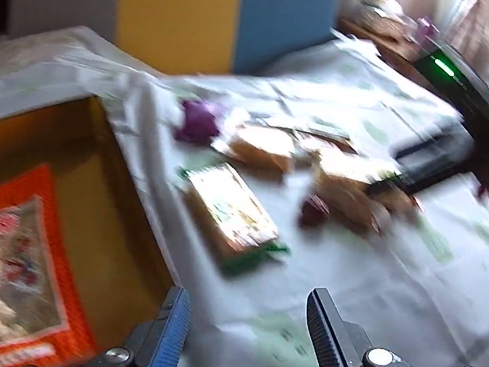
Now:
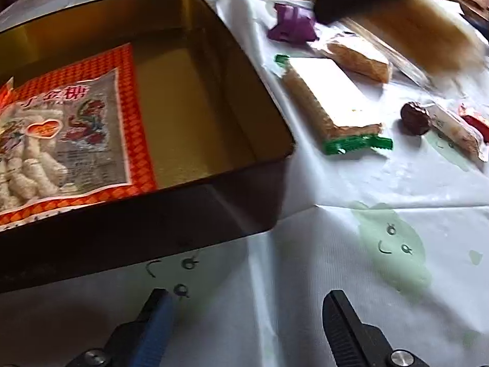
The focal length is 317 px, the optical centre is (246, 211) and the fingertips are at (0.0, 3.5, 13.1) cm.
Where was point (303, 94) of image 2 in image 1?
[203, 213]
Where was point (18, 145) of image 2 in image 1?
out of view
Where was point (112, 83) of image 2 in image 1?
[37, 215]
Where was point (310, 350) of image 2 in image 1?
out of view
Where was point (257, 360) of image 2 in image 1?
out of view
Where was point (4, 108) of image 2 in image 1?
out of view
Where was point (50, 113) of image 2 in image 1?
out of view
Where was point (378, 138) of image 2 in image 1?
[274, 245]
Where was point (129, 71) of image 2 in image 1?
[50, 199]
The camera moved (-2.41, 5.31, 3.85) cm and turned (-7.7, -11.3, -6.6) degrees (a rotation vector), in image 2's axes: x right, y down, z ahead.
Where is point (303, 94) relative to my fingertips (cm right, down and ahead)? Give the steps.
Match in image 1: (203, 213)
Lens distortion: too large to triangulate
Depth ≈ 22.0 cm
Right of the camera ≈ 4.3 cm
Down from the camera ≈ -8.6 cm
From the fingertips = (right, down, depth) − fingertips = (4.3, -8.6, 22.0) − (0.0, 3.5, 13.1) = (4.3, -12.1, 8.9) cm
Between the fingers? no
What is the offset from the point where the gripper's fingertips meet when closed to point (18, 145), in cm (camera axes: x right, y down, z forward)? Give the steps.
Match in image 1: out of view, so can't triangulate
Depth ≈ 16.6 cm
Right of the camera ≈ -15.1 cm
Down from the camera ≈ -4.3 cm
From the fingertips = (right, down, depth) − fingertips = (-15.1, -4.3, 16.6) − (0.0, 3.5, 13.1) = (-15.1, -7.8, 3.5) cm
Between the fingers? no
